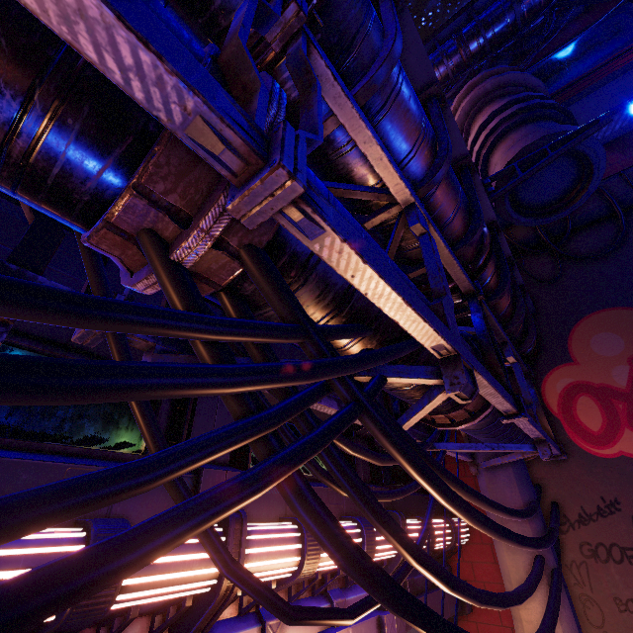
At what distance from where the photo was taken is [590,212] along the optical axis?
10.4 m

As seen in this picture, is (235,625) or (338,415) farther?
(235,625)

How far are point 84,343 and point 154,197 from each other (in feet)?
5.11

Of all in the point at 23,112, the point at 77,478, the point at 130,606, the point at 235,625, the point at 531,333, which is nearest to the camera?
the point at 77,478

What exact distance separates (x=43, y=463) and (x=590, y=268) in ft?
45.2

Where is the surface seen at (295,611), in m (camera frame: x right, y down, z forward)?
(-0.18, 2.51, 2.69)

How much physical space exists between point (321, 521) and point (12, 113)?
2557 millimetres

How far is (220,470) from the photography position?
5.03 meters

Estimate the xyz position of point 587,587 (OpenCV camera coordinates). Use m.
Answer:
(6.32, 6.34, 7.39)

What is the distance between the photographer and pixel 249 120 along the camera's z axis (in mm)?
1343

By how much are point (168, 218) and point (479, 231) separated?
16.5 ft

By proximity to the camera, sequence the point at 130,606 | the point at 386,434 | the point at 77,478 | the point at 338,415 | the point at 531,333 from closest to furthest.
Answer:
the point at 77,478 → the point at 338,415 → the point at 386,434 → the point at 130,606 → the point at 531,333

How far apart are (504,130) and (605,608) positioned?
40.8 ft

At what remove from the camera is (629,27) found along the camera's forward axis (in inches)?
962

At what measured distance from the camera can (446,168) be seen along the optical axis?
168 inches

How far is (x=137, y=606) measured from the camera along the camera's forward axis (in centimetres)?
354

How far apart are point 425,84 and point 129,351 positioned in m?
5.54

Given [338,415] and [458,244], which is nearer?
[338,415]

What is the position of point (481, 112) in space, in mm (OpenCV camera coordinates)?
(6154, -7633, 11828)

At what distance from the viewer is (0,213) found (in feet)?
13.4

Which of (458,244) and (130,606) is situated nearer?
(130,606)

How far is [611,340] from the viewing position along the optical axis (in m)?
8.95

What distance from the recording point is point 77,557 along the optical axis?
90 cm
